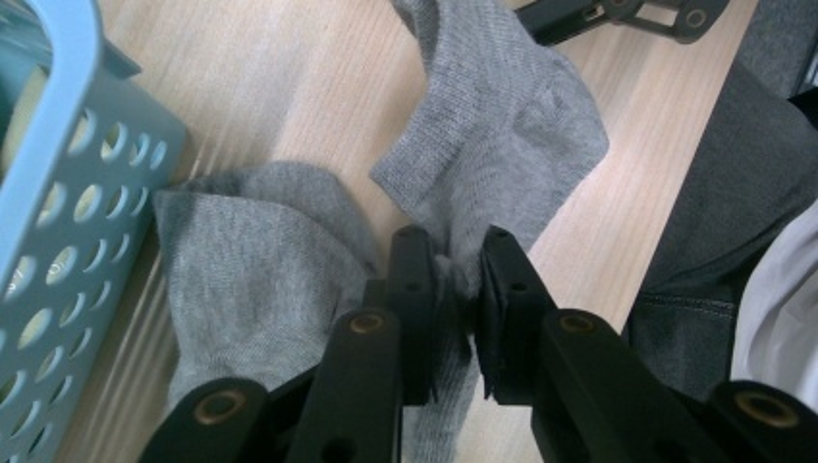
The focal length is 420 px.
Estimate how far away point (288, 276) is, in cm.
12.3
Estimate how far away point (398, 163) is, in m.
0.112
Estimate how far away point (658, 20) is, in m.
0.141
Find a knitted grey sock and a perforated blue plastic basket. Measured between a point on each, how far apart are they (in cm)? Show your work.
Knitted grey sock: at (265, 236), depth ~ 12.0 cm
Perforated blue plastic basket: at (91, 172), depth ~ 8.9 cm
Gap in the image plane ~ 3.0 cm
Depth gap = 12.0 - 8.9 = 3.1 cm
Straight-line distance = sqrt(gap in the image plane**2 + depth gap**2) = sqrt(3.0**2 + 3.1**2) = 4.3 cm
